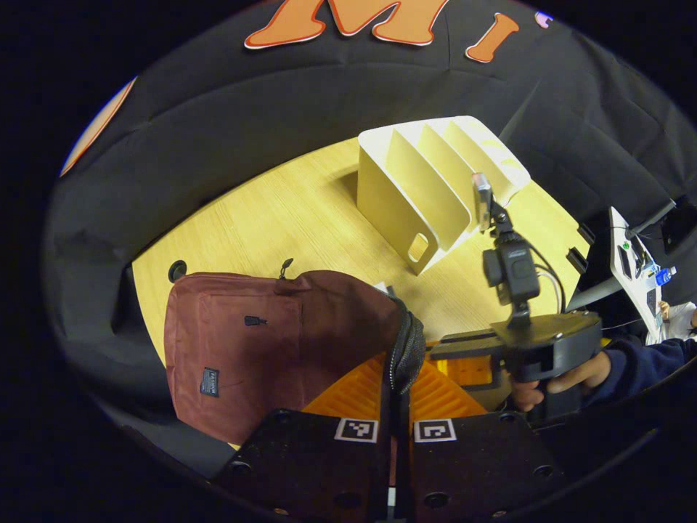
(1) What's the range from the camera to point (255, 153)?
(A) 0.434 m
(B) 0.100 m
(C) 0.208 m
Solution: A
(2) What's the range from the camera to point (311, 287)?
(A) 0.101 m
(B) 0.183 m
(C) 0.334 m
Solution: C
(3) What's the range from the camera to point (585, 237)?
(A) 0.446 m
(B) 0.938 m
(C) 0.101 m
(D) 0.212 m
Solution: A
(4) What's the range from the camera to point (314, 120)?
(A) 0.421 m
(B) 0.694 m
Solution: A
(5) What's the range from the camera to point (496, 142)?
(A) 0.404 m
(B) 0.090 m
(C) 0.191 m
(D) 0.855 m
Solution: A
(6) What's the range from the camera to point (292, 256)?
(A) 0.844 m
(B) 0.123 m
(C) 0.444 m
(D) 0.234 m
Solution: C
